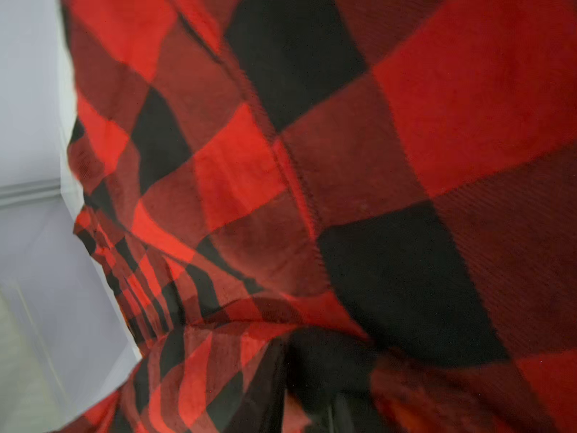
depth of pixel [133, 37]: 10 cm
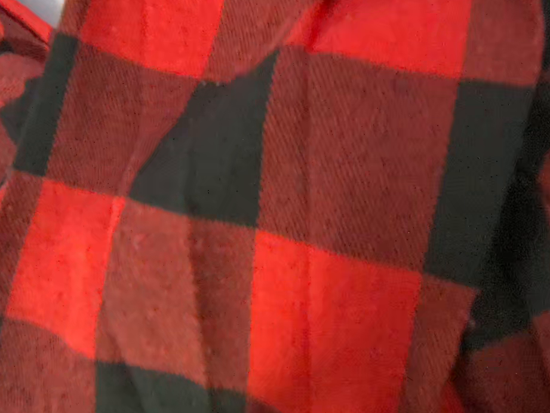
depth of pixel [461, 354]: 9 cm
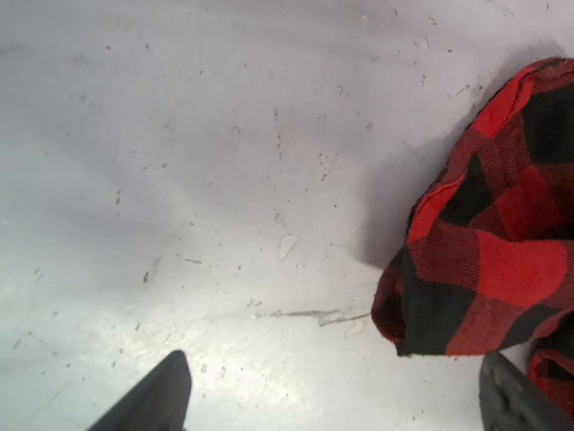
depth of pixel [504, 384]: 8 cm
